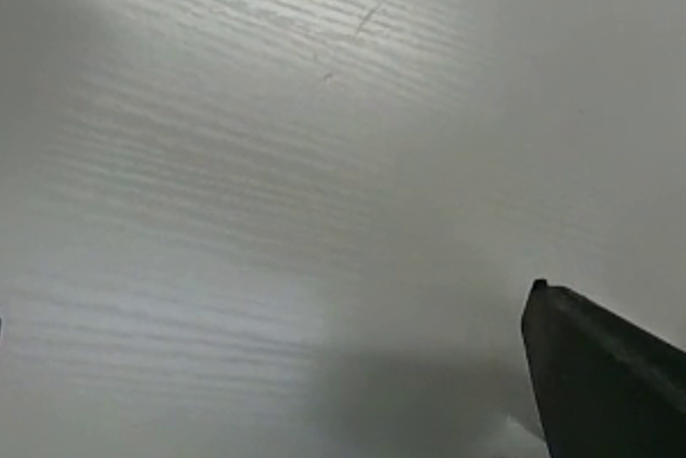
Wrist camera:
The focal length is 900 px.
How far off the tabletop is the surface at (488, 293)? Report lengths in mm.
0

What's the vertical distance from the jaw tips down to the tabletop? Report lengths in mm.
124

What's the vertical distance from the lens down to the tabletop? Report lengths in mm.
246

